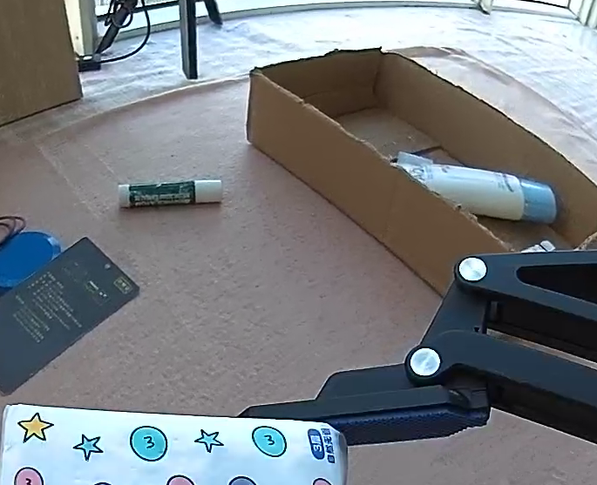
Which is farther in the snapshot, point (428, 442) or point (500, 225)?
point (500, 225)

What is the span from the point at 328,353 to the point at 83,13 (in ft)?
1.561

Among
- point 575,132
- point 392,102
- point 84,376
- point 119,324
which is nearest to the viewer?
point 84,376

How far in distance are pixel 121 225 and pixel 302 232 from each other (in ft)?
0.391

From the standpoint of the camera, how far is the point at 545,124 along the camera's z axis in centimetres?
61.7

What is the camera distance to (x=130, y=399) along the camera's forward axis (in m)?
0.244

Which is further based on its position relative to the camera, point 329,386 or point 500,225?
point 500,225

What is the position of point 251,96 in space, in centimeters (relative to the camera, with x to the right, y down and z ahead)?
(-3.2, -11.5, 40.7)

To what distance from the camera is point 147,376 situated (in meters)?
0.255

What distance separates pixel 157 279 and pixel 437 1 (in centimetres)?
93.7

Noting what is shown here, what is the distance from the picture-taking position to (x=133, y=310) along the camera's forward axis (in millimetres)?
287

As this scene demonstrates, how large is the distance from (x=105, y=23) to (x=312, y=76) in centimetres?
26.7

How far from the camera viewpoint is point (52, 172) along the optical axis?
0.378 m

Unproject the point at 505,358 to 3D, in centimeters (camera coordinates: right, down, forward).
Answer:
(4.6, 2.2, 11.0)

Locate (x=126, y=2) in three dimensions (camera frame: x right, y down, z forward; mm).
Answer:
(-170, -279, 540)

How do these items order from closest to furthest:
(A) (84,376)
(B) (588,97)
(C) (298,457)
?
(C) (298,457), (A) (84,376), (B) (588,97)

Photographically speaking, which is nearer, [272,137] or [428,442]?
[428,442]

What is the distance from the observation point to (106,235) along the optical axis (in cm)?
33.0

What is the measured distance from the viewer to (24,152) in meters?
0.397

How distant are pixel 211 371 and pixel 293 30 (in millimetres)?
566

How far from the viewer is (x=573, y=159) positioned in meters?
0.562

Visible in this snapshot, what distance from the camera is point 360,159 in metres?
0.347

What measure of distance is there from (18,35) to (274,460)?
0.454m
